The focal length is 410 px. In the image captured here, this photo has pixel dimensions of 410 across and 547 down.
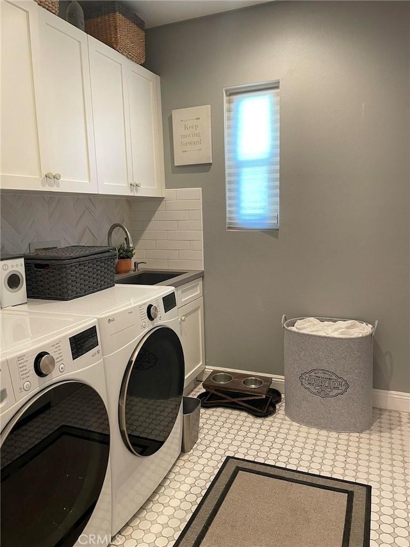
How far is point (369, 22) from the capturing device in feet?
7.77

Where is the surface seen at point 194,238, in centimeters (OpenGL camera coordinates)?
(-8, 26, -300)

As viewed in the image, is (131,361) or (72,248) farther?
(72,248)

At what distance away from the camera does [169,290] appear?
6.55ft

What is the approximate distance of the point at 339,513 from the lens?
1.75 m

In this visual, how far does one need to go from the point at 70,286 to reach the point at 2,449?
3.08 feet

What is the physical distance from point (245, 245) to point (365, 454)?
1.47 metres

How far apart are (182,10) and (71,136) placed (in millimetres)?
1273

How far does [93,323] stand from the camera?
146cm

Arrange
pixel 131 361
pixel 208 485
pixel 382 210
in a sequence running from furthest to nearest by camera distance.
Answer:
pixel 382 210
pixel 208 485
pixel 131 361

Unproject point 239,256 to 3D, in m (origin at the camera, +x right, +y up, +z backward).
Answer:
(0.24, 0.12, -2.89)

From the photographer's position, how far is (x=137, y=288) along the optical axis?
2.07 metres

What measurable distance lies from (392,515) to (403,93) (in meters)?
2.19

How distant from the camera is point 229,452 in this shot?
2219 millimetres

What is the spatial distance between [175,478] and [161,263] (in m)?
1.57

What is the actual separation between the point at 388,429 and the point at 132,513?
1560 millimetres

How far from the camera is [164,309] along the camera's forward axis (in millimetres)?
1923

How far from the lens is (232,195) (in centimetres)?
289

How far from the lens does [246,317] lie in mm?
2934

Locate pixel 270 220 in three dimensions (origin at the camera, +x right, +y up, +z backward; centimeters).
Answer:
(45, 37, -280)

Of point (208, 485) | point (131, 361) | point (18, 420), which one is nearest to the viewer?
point (18, 420)

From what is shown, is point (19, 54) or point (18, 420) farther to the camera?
point (19, 54)

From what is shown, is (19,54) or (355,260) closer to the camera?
(19,54)
